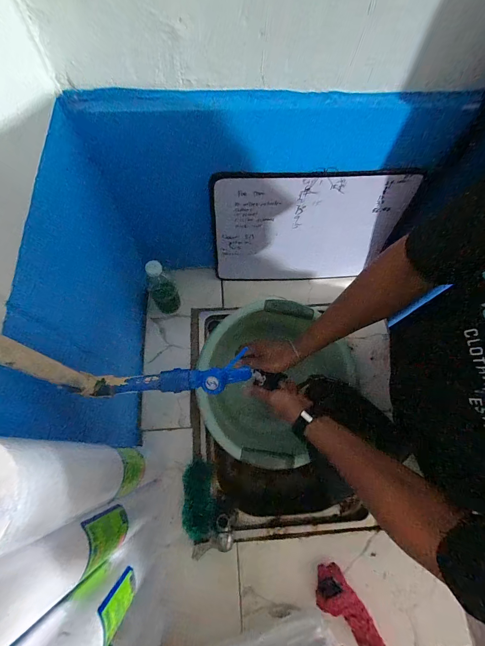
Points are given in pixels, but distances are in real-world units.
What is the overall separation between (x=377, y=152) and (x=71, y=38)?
1.467 ft

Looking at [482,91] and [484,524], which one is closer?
[484,524]

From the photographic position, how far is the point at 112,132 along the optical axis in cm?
44.7

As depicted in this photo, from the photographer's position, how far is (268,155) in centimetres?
49.6

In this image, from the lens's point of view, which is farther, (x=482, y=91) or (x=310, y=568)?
(x=310, y=568)

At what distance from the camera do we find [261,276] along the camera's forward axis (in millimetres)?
747

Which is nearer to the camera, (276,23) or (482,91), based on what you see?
(276,23)

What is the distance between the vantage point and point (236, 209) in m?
0.57

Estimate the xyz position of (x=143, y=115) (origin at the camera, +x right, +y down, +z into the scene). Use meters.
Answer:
(-0.144, -0.302, 0.430)

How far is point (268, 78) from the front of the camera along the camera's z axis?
1.529ft

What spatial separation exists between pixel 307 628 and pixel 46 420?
0.54 metres

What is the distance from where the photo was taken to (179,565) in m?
0.54

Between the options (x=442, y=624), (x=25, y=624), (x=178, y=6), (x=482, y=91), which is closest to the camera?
(x=25, y=624)

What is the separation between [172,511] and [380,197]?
71.9cm

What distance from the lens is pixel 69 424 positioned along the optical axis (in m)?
0.53

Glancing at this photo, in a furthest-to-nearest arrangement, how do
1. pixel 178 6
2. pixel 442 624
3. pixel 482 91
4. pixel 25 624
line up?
1. pixel 442 624
2. pixel 482 91
3. pixel 178 6
4. pixel 25 624

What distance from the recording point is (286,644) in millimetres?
444

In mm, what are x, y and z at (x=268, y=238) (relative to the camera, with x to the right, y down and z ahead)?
(57, -181, 637)

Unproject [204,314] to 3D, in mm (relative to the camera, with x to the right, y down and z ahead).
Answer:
(-94, -21, 731)

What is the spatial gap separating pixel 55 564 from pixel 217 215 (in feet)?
1.78

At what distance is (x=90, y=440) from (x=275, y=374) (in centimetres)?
37.1

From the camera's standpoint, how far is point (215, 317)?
731 mm

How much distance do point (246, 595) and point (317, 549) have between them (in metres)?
0.15
